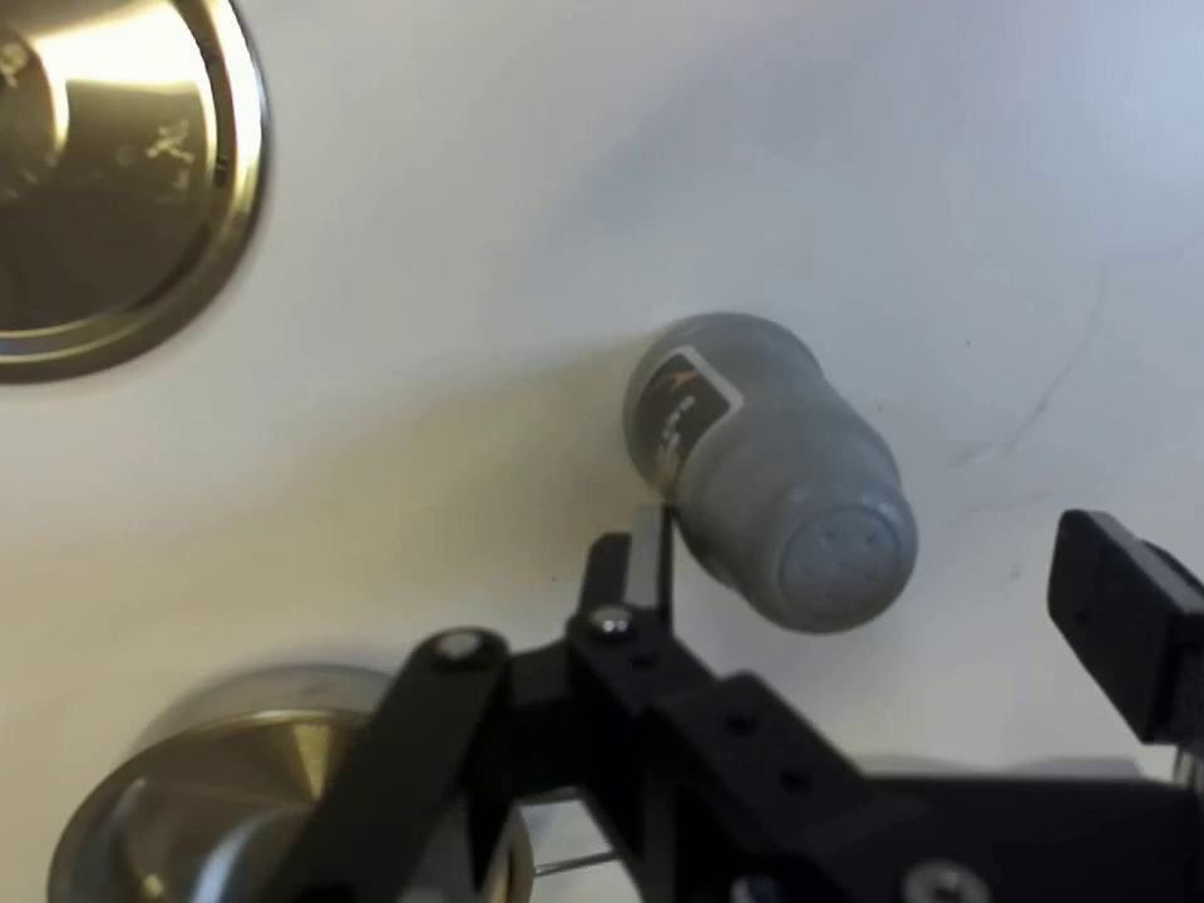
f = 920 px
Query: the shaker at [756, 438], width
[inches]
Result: Probably around 1.3 in.
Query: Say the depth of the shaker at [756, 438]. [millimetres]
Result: I'd say 140 mm.
